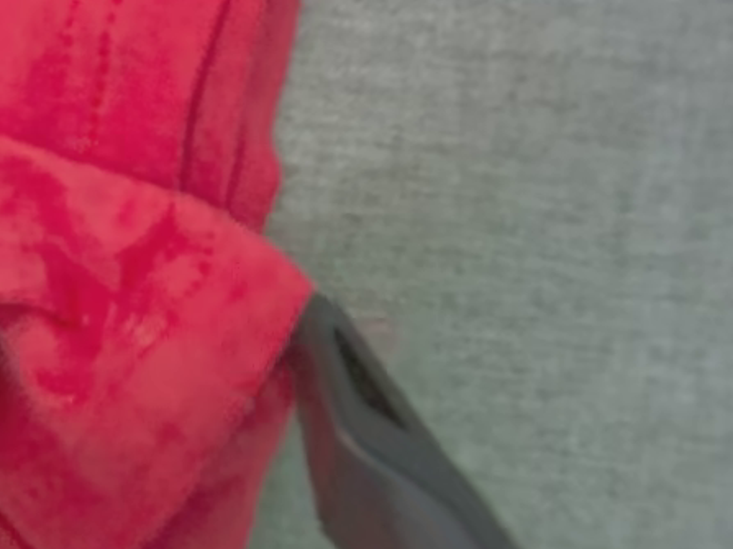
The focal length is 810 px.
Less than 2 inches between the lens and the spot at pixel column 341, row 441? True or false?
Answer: False
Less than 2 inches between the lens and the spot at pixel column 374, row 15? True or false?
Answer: False
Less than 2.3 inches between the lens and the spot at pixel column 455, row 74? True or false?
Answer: False
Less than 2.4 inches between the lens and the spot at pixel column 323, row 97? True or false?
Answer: False
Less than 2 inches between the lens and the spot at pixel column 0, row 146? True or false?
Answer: False
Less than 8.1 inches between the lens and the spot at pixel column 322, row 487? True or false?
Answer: True
